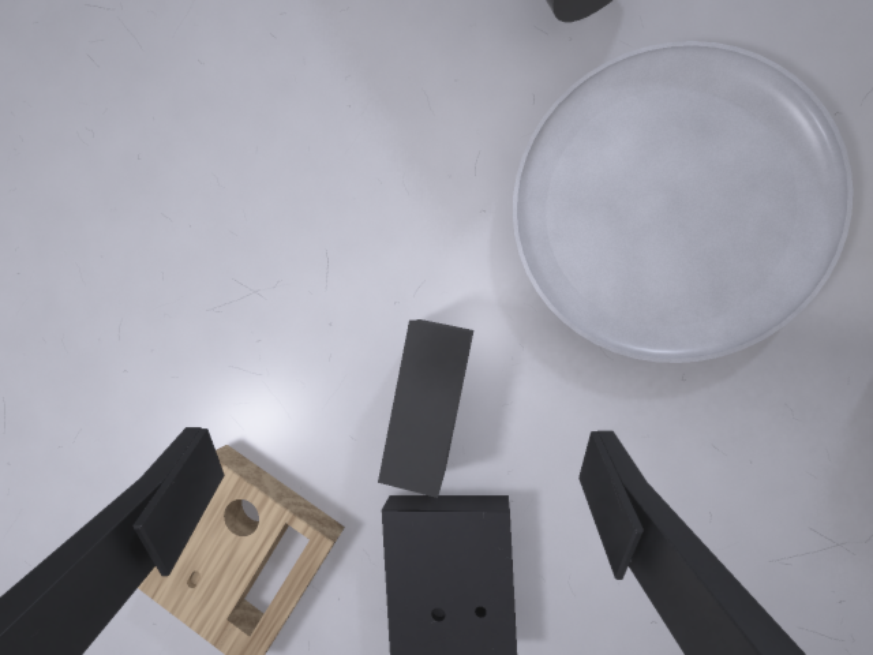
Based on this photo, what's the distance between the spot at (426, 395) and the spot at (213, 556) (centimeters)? 15
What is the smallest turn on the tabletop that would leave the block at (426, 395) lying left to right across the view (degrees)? 79
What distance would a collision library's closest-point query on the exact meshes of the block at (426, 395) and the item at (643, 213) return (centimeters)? 3
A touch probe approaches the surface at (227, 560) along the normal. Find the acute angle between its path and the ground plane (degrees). 90
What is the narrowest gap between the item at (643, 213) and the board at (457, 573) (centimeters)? 9
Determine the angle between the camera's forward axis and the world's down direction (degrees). 8
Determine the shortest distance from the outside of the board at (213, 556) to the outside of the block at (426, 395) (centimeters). 5
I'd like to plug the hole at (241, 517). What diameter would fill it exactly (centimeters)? 2
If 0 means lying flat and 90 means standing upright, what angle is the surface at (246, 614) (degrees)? 90
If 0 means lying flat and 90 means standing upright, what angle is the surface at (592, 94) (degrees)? 22
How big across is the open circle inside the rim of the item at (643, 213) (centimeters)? 14
